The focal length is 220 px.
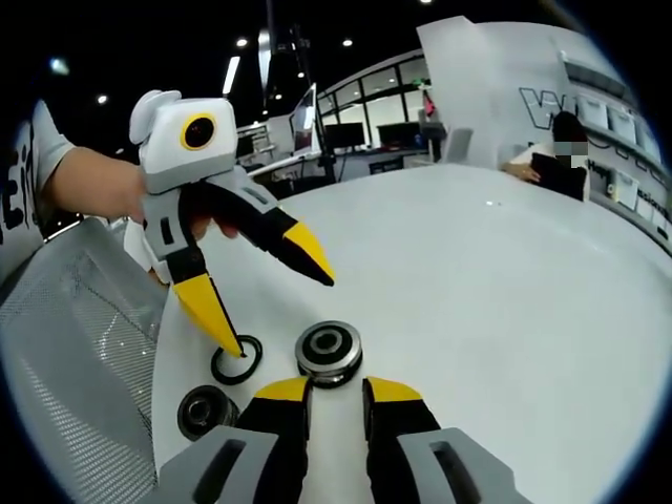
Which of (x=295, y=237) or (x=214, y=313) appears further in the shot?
(x=295, y=237)

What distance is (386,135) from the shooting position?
2.745 meters

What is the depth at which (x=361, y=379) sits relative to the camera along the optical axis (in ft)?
0.411

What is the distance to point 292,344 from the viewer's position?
0.158 m

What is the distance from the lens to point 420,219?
0.326 metres

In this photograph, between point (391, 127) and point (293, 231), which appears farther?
point (391, 127)

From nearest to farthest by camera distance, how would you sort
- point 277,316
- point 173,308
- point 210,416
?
1. point 210,416
2. point 277,316
3. point 173,308

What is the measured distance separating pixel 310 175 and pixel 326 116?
7.927 ft

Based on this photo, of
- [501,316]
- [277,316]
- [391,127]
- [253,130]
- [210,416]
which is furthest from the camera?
[253,130]

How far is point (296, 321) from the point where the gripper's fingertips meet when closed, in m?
0.068

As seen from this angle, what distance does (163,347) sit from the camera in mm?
164

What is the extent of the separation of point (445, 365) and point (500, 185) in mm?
635

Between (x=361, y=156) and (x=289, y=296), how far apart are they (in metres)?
1.965

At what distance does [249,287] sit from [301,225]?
12.0 cm

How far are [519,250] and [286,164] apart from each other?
2.038 feet

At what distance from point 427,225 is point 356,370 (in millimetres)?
250

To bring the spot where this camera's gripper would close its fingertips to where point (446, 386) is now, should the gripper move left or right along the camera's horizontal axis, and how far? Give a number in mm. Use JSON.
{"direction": "right", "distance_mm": 61}

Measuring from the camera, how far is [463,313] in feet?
0.505

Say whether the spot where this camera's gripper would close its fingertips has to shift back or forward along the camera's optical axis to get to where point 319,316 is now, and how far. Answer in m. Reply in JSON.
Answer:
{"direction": "forward", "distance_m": 0.055}

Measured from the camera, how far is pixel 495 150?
4.901ft

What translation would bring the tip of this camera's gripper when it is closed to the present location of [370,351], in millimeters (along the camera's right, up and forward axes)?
(18, 4, 18)

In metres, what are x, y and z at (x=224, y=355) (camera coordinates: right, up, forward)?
(-0.093, -0.072, 0.154)

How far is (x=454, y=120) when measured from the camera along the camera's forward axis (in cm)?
161.6

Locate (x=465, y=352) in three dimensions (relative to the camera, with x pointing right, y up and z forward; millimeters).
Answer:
(86, -58, 124)

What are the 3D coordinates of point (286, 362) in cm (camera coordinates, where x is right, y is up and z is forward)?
(-3.7, -6.8, 14.4)

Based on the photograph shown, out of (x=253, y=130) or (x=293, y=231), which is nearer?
(x=293, y=231)

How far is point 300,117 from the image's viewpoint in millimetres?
720
